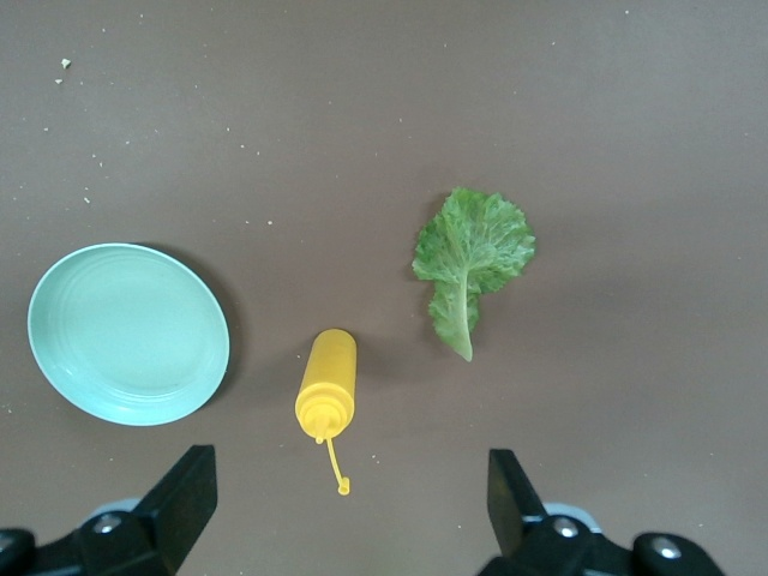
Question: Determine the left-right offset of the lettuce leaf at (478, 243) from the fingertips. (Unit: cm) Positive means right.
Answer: 10.5

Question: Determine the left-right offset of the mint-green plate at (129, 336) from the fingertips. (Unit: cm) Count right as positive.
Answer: -25.9

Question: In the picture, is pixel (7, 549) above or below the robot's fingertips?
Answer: Below.

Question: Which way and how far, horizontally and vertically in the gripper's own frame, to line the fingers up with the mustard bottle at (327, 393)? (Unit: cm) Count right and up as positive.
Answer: [-3.4, -4.3]

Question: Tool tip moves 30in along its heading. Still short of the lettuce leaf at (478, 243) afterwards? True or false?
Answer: False.

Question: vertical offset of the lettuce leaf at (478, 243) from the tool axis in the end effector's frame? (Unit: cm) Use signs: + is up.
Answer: 7.1

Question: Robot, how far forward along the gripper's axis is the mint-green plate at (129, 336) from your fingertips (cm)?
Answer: 32.5

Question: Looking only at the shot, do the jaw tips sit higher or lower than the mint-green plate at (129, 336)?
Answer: Lower.

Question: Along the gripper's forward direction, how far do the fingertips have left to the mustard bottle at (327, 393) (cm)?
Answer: 19.5

